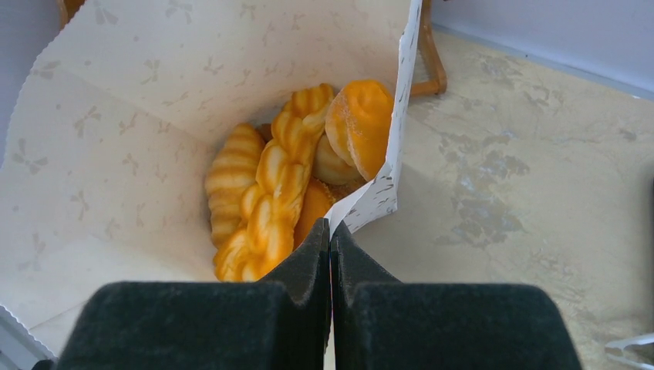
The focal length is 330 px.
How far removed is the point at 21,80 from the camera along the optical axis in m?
0.446

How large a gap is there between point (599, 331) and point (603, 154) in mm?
235

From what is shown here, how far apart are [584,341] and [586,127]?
29.0 cm

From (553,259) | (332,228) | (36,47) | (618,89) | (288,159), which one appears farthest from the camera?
(618,89)

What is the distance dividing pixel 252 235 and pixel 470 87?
1.386ft

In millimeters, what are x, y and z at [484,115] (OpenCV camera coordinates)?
(228, -112, 498)

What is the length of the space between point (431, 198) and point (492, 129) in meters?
0.143

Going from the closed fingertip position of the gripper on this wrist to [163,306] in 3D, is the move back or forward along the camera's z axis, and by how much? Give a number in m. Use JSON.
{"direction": "back", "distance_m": 0.116}

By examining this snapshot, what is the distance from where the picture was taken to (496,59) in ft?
1.744

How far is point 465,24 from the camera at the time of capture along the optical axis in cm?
55.2

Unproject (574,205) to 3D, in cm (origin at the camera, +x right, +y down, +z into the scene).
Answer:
(31.9, 2.1, 43.6)

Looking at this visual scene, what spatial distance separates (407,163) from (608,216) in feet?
0.872

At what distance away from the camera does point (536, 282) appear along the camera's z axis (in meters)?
0.409

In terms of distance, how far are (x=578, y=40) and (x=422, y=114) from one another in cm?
24.8

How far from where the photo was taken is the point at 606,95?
0.487 meters

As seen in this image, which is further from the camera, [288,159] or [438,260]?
[438,260]

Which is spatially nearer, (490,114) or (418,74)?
(490,114)

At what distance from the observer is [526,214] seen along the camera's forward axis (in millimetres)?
440

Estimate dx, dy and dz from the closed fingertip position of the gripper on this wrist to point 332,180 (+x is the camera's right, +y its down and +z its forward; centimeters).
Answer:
(0.0, -2.4, 16.1)

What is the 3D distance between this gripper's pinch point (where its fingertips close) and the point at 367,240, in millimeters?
310

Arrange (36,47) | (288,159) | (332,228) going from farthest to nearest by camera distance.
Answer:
(36,47) → (288,159) → (332,228)

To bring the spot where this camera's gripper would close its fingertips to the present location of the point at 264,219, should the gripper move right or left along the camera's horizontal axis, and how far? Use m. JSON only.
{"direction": "left", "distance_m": 0.055}

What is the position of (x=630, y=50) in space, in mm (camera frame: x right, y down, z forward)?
(416, -195, 460)

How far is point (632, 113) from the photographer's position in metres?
0.472

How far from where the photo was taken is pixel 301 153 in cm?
30.4

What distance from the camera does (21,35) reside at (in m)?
0.426

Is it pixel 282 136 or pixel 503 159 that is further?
pixel 503 159
